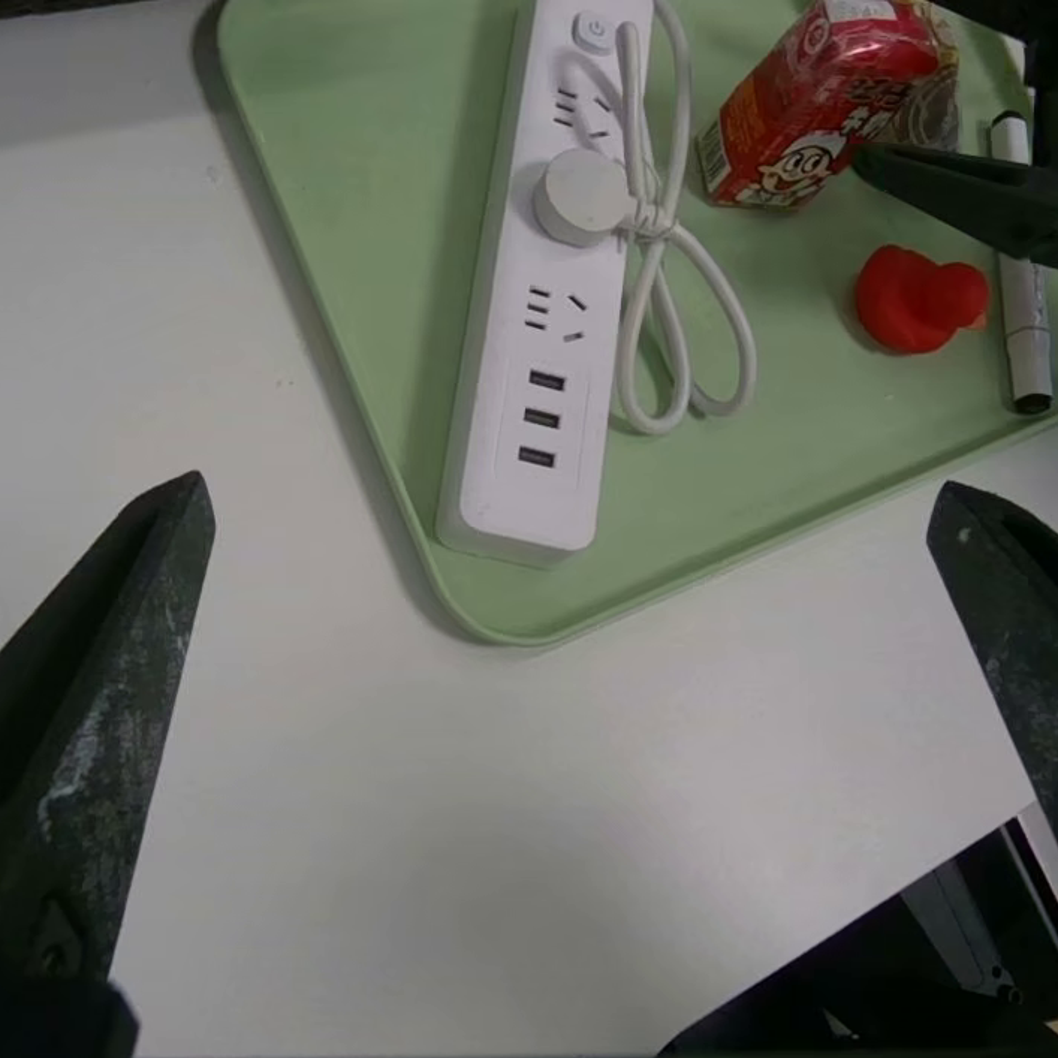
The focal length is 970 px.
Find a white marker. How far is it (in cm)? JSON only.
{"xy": [1036, 379], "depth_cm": 42.5}
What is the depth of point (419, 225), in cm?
36.1
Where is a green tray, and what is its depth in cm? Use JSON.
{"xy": [364, 77], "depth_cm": 36.8}
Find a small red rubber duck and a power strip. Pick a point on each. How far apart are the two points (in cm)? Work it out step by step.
Small red rubber duck: at (916, 297), depth: about 39.9 cm
Power strip: at (543, 309), depth: about 33.5 cm
Difference across the image: about 15.9 cm
Depth difference = 39.9 - 33.5 = 6.4 cm
Total distance = sqrt(difference across the image^2 + depth difference^2) = sqrt(15.9^2 + 6.4^2) = 17.1 cm
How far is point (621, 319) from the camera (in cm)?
35.3
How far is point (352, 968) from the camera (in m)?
0.30
